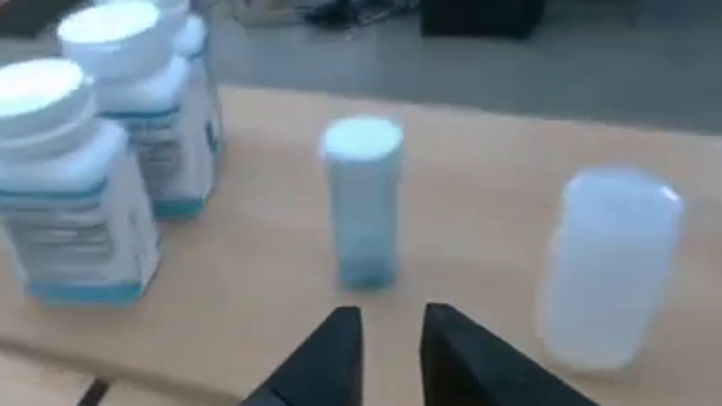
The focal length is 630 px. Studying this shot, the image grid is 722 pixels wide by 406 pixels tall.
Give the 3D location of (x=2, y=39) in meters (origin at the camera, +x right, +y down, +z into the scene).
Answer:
(-1.475, -0.671, 2.538)

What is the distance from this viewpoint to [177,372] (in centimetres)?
22.0

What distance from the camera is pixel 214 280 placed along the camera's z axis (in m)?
0.26

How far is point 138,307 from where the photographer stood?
245 mm

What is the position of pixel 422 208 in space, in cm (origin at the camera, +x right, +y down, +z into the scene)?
(2.7, 0.3, 28.7)

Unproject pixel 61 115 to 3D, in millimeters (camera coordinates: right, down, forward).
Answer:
(-97, -28, 200)

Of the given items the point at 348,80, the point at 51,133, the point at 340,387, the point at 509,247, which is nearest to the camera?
the point at 340,387

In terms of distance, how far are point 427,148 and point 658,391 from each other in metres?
0.16

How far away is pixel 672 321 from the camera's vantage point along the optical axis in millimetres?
230

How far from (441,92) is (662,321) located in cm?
192.9

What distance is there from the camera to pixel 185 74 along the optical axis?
26.4 cm

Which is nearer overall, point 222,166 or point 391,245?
point 391,245

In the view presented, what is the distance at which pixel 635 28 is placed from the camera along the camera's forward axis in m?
2.39

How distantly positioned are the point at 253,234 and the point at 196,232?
0.03 m

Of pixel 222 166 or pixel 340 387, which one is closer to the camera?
pixel 340 387

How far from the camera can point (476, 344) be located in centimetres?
8.8

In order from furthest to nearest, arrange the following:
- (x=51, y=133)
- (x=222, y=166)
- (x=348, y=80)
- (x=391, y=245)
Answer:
1. (x=348, y=80)
2. (x=222, y=166)
3. (x=391, y=245)
4. (x=51, y=133)

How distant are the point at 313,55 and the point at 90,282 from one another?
2.24 metres

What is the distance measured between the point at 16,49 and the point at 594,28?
88.36 inches

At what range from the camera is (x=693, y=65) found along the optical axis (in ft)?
7.09

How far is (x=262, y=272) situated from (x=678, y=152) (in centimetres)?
20.8

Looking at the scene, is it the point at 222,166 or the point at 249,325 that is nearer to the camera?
the point at 249,325

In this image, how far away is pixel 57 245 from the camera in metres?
0.21
